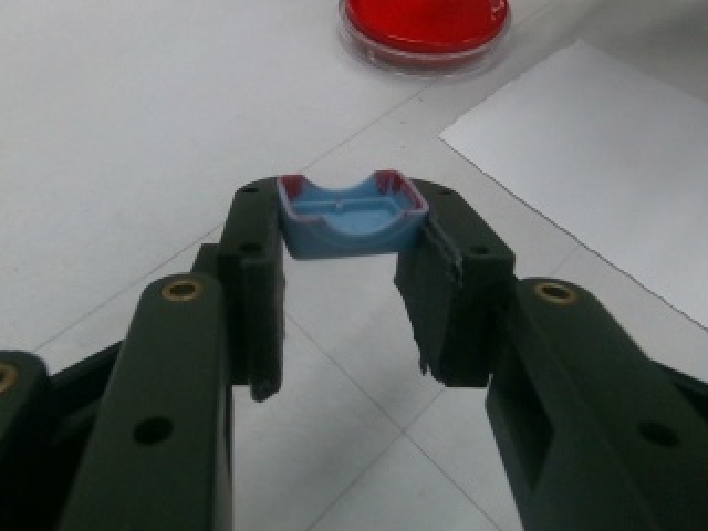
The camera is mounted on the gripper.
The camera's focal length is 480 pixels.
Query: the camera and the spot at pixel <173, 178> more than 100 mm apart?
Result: yep
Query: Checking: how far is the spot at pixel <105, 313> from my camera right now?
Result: approx. 147 mm
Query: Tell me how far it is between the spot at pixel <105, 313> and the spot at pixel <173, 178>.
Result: approx. 60 mm
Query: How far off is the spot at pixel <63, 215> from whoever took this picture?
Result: approx. 166 mm
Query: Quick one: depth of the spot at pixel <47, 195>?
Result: approx. 171 mm
